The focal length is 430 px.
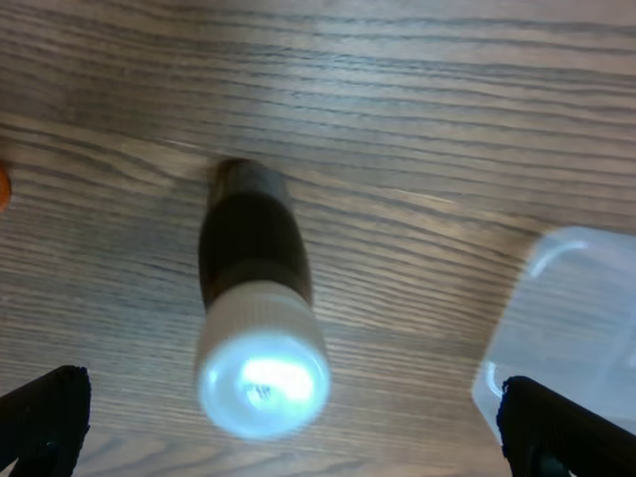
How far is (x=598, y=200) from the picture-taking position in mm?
216

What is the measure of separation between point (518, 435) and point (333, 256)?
12.4cm

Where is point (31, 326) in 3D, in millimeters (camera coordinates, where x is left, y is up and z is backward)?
(135, -41, -193)

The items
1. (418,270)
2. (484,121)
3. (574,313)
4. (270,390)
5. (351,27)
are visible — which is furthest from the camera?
(574,313)

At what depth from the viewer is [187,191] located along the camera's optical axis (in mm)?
182

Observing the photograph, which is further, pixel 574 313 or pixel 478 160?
pixel 574 313

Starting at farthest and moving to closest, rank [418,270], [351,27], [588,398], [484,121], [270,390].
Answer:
[588,398] → [418,270] → [484,121] → [351,27] → [270,390]

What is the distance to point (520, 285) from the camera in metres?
0.227

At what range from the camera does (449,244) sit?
0.211m

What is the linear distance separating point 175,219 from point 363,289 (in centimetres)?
9.5

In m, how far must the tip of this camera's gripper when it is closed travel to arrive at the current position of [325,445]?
0.176

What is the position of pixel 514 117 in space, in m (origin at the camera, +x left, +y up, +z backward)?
(-0.086, 0.053, -0.193)

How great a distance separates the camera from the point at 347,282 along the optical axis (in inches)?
8.29

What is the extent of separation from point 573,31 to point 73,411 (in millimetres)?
221

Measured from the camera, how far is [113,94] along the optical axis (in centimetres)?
16.3

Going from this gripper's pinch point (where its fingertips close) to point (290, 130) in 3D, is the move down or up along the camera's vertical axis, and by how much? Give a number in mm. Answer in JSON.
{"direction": "up", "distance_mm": 79}

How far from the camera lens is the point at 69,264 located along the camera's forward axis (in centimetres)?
18.5

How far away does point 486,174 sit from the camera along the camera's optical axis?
0.659 ft

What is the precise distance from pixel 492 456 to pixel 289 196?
214 mm

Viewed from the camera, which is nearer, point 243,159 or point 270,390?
point 270,390

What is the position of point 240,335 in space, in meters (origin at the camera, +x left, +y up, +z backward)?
(0.015, -0.019, -0.085)

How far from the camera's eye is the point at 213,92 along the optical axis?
16.9 cm

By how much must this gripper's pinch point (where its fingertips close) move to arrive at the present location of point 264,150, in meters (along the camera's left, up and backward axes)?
(0.016, 0.071, -0.086)

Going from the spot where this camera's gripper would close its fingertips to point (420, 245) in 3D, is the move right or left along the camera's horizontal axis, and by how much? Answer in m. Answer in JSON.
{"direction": "right", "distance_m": 0.055}

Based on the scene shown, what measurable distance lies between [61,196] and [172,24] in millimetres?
84

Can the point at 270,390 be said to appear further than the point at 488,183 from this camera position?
No

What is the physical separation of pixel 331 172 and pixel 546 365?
0.562 feet
